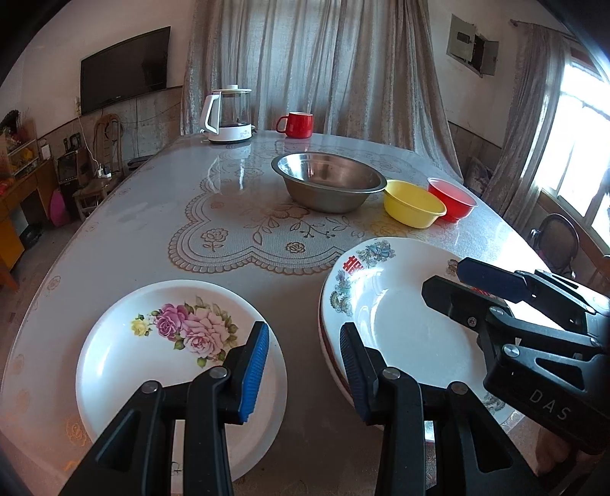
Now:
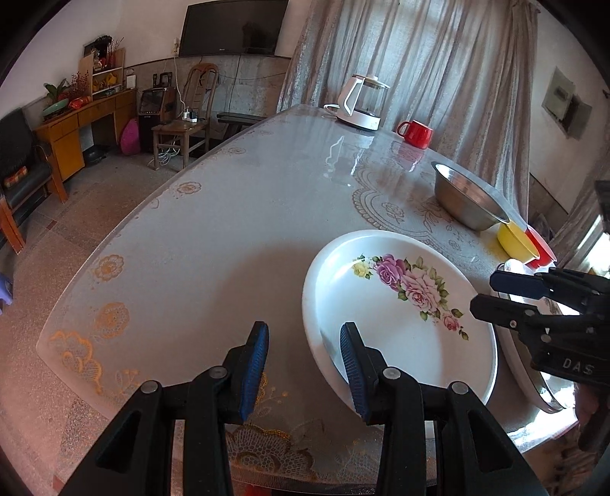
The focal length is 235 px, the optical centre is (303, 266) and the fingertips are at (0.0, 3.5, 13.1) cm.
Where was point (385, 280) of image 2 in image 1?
[163, 332]
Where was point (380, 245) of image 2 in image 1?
[154, 299]
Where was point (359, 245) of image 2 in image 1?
[132, 306]
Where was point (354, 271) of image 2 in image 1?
[134, 332]
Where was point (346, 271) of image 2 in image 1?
[126, 334]
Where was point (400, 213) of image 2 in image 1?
[222, 237]
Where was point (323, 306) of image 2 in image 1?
[100, 379]
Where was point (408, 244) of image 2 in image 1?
[183, 288]
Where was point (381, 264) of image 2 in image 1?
[161, 316]
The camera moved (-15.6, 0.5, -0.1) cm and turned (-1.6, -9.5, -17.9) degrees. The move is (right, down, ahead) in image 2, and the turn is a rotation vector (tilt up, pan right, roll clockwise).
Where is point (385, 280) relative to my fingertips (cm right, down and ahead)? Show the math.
Match in image 1: (163, 332)
Lens distortion: too large to triangulate
Estimated depth ≈ 17.4 cm
Right of the camera ≈ 6.3 cm
Down from the camera ≈ 1.0 cm
Offset = (right, down, depth) − fingertips = (6.3, 1.0, 17.4) − (0.0, 3.5, 13.1) = (6.3, -2.5, 4.3) cm
If I closed now, would that point be between the fingertips? no
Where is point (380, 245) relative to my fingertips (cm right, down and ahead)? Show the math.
Match in image 1: (154, 299)
Lens distortion: too large to triangulate
Estimated depth ≈ 18.0 cm
Right of the camera ≈ 6.2 cm
Down from the camera ≈ -1.7 cm
Offset = (right, down, depth) − fingertips = (6.2, -1.7, 18.0) − (0.0, 3.5, 13.1) = (6.2, -5.2, 4.9) cm
If I closed now, would that point be between the fingertips? no
